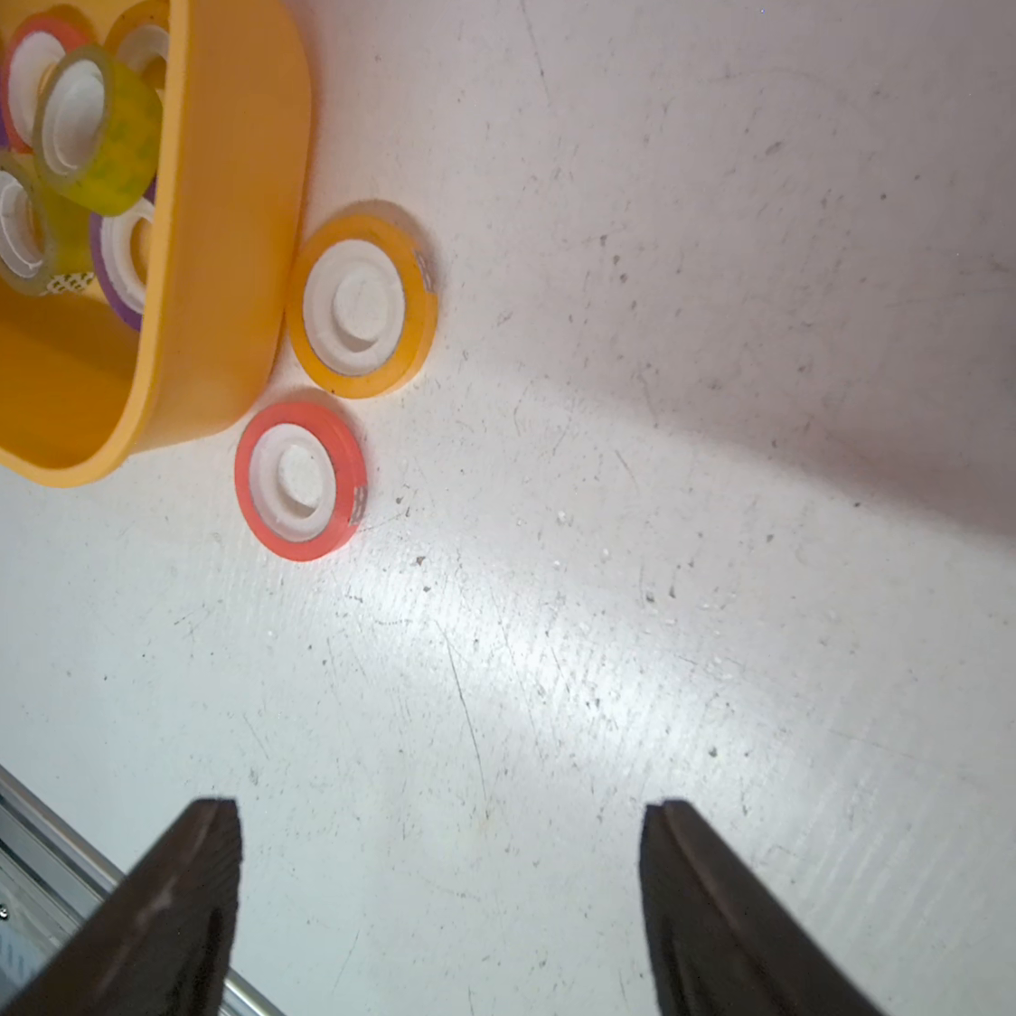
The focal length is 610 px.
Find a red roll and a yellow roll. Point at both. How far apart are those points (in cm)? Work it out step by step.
Red roll: pixel (303, 520), depth: about 22.2 cm
Yellow roll: pixel (98, 127), depth: about 21.4 cm
Gap across the image: about 14.7 cm
Depth gap = 22.2 - 21.4 = 0.8 cm
Straight-line distance = sqrt(gap across the image^2 + depth gap^2) = sqrt(14.7^2 + 0.8^2) = 14.7 cm
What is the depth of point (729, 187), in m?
0.154
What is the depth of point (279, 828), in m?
0.259
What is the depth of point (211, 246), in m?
0.168
